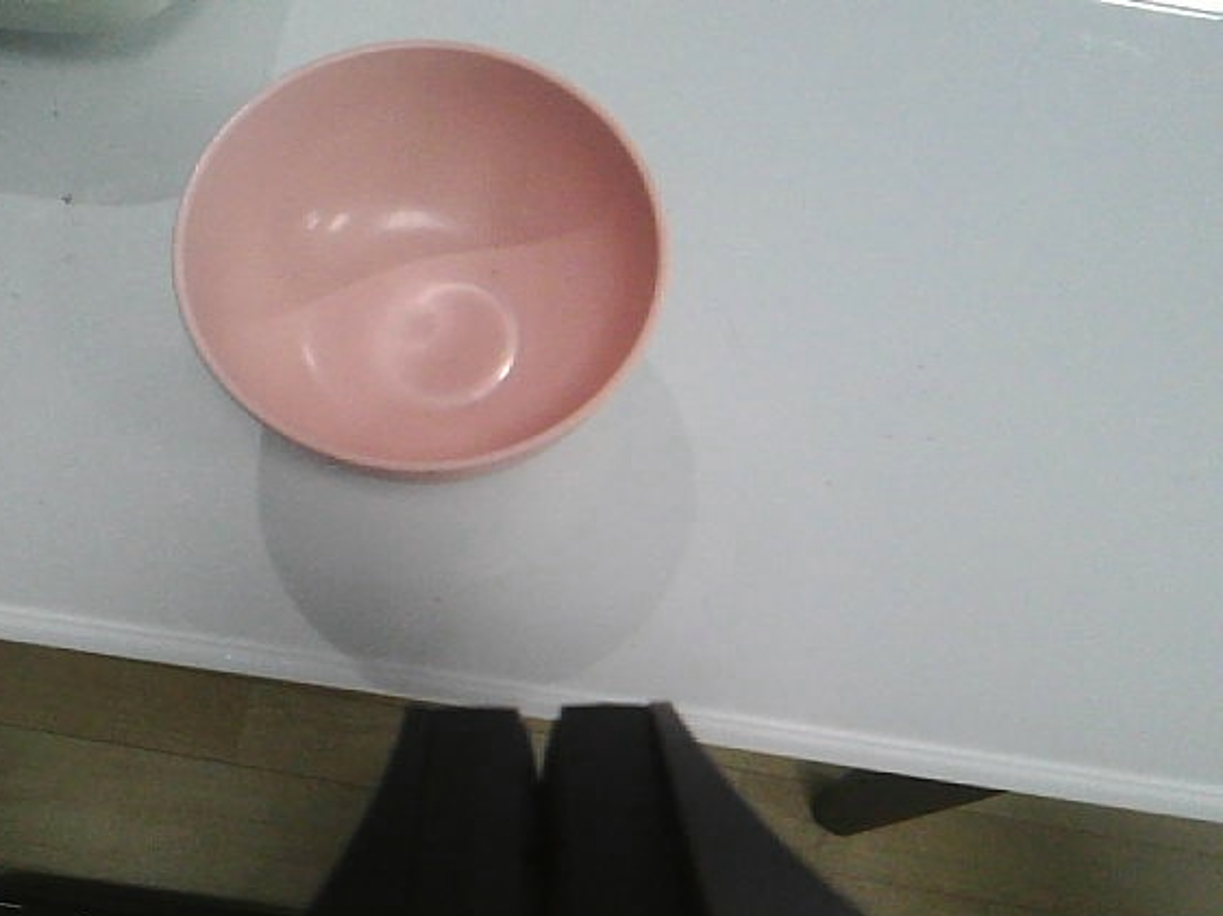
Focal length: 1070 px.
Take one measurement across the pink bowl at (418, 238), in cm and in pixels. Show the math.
Actual size ≈ 13.4 cm
Edge pixels: (175, 257), (660, 257)
Size in pixels = 660 - 175 = 485 px
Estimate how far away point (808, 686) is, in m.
0.321
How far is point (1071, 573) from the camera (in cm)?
33.6
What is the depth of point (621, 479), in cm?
34.1
